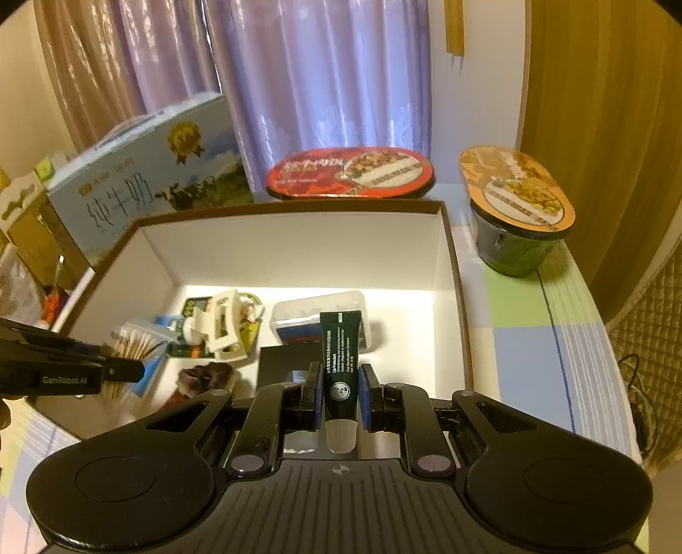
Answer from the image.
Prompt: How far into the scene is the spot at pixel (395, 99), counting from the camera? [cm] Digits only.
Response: 104.2

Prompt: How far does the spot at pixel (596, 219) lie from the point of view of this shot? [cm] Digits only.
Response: 48.1

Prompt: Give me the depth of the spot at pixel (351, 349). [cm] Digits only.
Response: 13.9

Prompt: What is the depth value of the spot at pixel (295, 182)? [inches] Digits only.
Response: 14.3

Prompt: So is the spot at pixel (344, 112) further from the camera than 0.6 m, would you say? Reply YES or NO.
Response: YES

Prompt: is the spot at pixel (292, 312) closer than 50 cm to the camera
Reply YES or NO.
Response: YES

